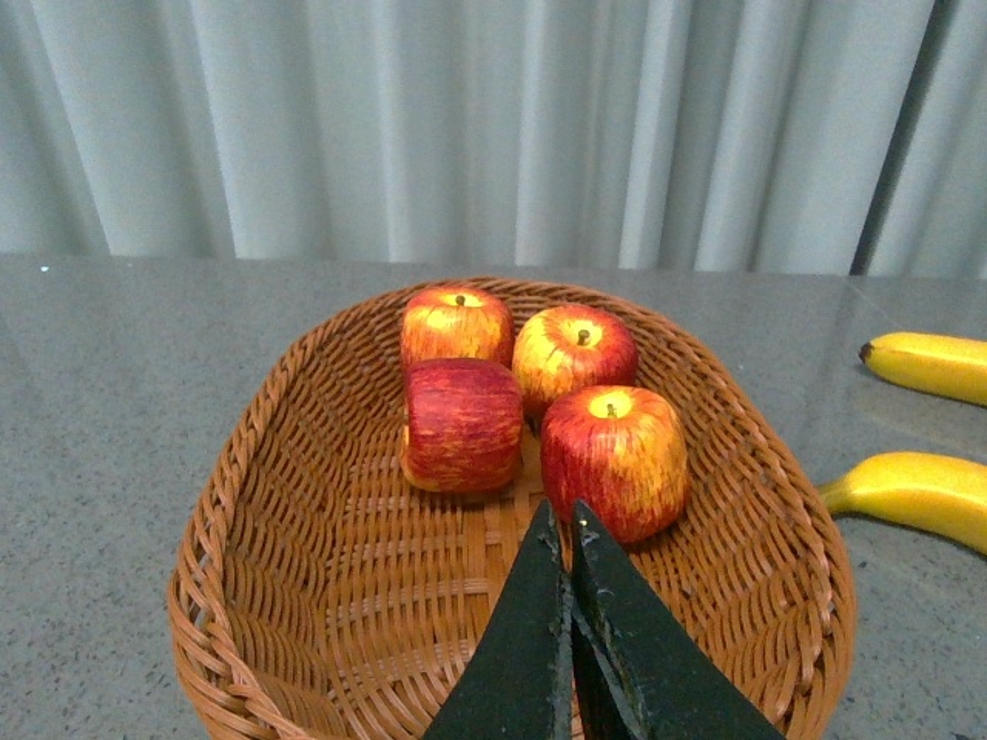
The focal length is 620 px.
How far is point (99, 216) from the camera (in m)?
0.664
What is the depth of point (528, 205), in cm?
62.1
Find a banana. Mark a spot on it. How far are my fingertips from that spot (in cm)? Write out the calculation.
Where the fingertips would meet: at (546, 508), depth ≈ 10.2 cm
Banana: at (927, 492), depth ≈ 30.4 cm
Ahead = object depth − fingertip depth = 30.4 − 10.2 = 20.2 cm
Right of the fingertips ≈ 20.8 cm
Down from the fingertips ≈ 3.6 cm
Distance = √(ahead² + right² + down²) = √(20.2² + 20.8² + 3.6²) = 29.2 cm
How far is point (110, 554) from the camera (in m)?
0.298
